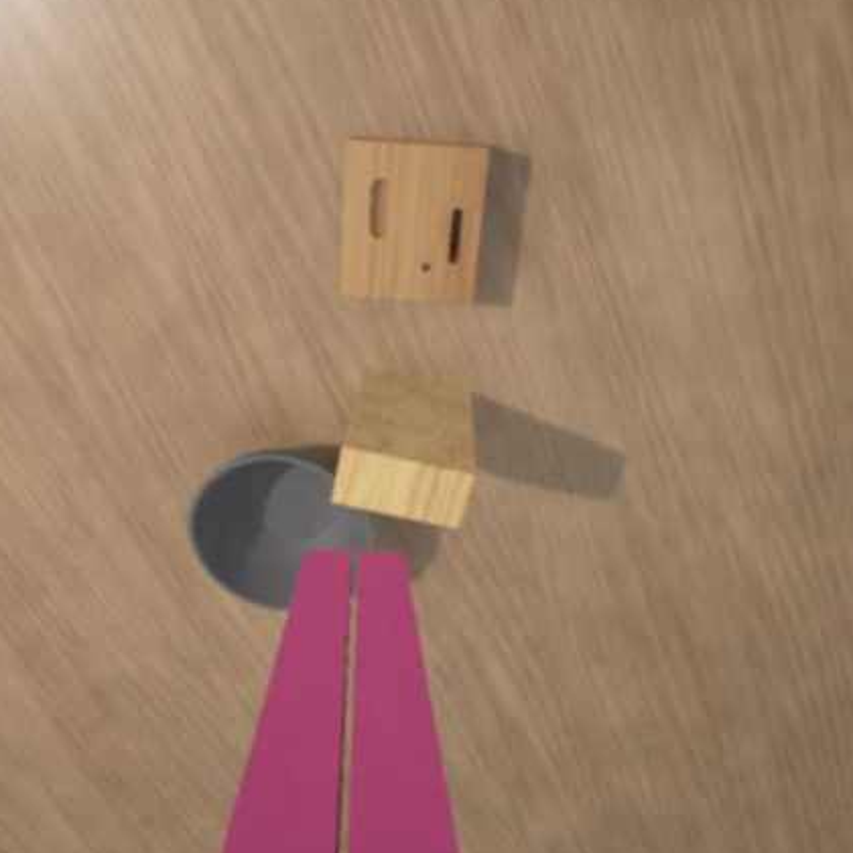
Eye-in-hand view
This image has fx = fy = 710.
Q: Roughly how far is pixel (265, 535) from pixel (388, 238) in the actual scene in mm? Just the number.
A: 223
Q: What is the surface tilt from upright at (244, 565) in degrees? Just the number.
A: 26
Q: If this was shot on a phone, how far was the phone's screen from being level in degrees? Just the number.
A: 27
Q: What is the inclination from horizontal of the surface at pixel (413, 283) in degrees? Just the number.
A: 1
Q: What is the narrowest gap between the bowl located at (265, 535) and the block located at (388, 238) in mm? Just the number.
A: 97
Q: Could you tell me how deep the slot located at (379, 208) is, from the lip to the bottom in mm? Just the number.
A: 5
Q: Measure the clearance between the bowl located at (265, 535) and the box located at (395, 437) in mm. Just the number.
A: 18
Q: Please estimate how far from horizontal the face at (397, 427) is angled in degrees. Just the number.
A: 90
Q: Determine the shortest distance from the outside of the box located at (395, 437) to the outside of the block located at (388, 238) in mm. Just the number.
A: 52
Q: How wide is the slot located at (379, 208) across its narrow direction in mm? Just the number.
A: 10
